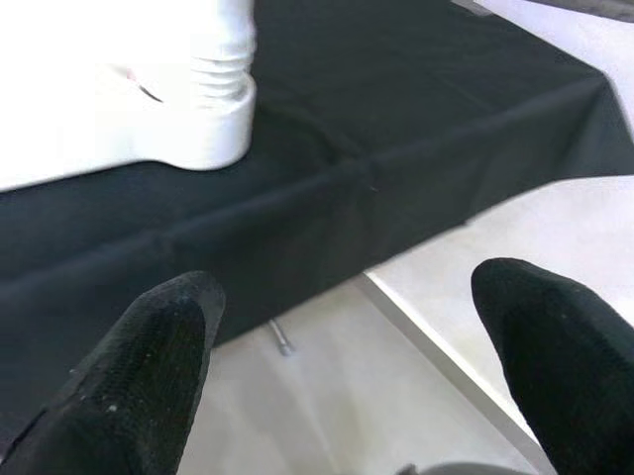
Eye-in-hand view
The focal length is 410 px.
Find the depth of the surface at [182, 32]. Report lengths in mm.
182mm
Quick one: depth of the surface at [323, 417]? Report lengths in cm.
85.3cm
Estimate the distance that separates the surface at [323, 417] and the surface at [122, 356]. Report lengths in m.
0.871m
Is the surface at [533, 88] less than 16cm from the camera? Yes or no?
no
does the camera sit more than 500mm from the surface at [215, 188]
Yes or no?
no
